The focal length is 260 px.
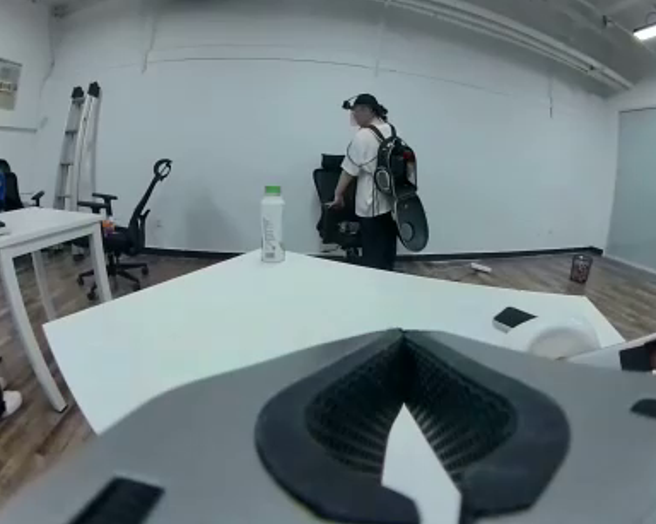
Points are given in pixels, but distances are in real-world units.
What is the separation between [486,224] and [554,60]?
269.8 centimetres

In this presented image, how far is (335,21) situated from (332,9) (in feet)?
0.521

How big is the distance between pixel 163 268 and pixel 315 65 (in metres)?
2.576

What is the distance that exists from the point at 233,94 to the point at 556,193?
426.8cm

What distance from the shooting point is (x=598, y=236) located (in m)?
2.780

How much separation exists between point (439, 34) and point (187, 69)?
285.1 cm

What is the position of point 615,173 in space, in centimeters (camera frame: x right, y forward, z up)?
(441.5, 224.1, 119.5)

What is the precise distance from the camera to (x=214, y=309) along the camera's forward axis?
0.467m

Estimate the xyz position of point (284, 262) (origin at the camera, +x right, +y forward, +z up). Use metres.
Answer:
(-0.115, 0.704, -0.001)

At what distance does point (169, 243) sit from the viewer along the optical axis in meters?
2.872

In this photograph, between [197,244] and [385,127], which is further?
[197,244]

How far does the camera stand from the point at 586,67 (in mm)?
1602

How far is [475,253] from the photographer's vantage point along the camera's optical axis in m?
2.873

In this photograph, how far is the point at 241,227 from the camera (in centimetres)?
280.1

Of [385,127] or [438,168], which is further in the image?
[438,168]

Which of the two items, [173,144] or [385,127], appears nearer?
[385,127]

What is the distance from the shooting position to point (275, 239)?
27.28 inches

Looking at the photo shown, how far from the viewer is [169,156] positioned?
2.534 metres

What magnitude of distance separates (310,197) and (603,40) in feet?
16.595

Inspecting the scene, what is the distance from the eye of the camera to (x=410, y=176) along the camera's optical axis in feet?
5.801

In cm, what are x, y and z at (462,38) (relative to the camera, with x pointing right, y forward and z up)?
(143.3, 199.4, 260.2)
